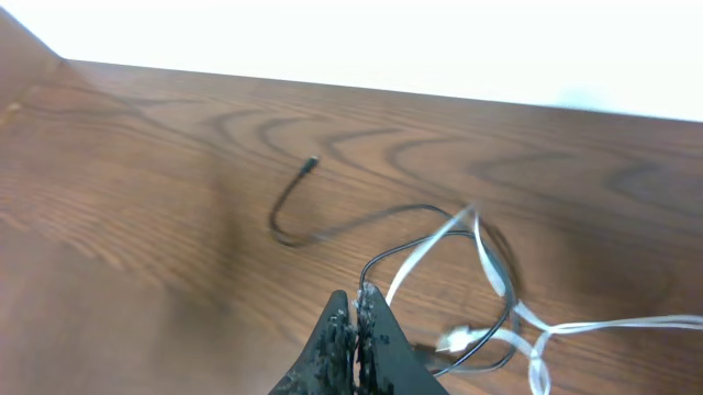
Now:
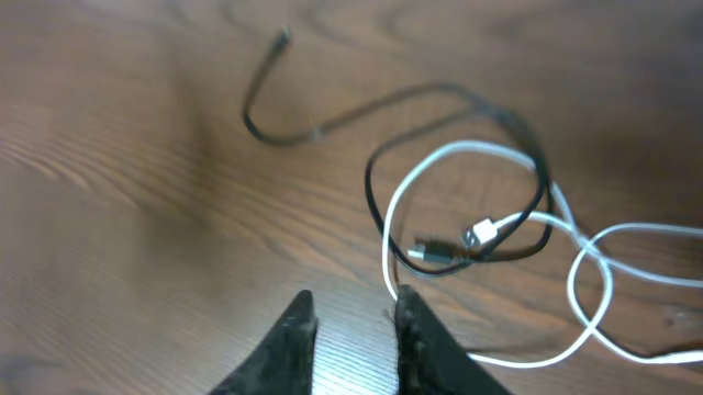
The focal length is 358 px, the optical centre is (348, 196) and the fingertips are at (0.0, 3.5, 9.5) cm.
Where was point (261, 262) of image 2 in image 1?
[272, 347]
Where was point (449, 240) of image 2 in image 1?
[436, 338]
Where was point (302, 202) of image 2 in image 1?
[313, 295]
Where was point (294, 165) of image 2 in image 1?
[308, 263]
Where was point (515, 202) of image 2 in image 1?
[490, 309]
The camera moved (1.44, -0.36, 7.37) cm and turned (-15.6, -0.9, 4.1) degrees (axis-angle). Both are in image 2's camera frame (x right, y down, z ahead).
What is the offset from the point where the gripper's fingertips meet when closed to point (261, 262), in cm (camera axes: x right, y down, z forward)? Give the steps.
Same point in image 1: (272, 347)
Lens distortion: small
Corrected for the turn = (272, 347) rotated by (15.6, 0.9, -4.1) degrees = (290, 246)
Parallax in x = 290 - 261 = 29 px
Pixels from centre = 290 - 348 = -58 px
Depth = (focal length × move right - pixels from centre × move ahead) / parallax = (358 × 1.44 - (-58) × 7.37) / 29 = (515.52 - (-427.46)) / 29 = 942.98 / 29 = 32.5 cm
Right of the camera = (x - centre x) × depth / focal length = (261 - 348) × 32.5 / 358 = -7.9 cm
Down from the camera = (y - centre y) × depth / focal length = (262 - 196) × 32.5 / 358 = 6.0 cm
From the fingertips = (right, down, depth) - fingertips = (-7.9, 6.0, 32.5) - (0.0, 3.5, 9.5) = (-7.9, 2.5, 23.0) cm
Between the fingers? no
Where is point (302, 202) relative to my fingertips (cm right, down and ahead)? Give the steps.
Same point in image 1: (313, 295)
Lens distortion: small
Corrected for the turn = (313, 295) rotated by (15.6, 0.9, -4.1) degrees = (323, 197)
Parallax in x = 323 - 302 = 21 px
Pixels from centre = 323 - 348 = -25 px
Depth = (focal length × move right - pixels from centre × move ahead) / parallax = (358 × 1.44 - (-25) × 7.37) / 21 = (515.52 - (-184.25)) / 21 = 699.77 / 21 = 33.3 cm
Right of the camera = (x - centre x) × depth / focal length = (302 - 348) × 33.3 / 358 = -4.3 cm
Down from the camera = (y - centre y) × depth / focal length = (202 - 196) × 33.3 / 358 = 0.6 cm
From the fingertips = (right, down, depth) - fingertips = (-4.3, 0.6, 33.3) - (0.0, 3.5, 9.5) = (-4.3, -2.9, 23.8) cm
Between the fingers? no
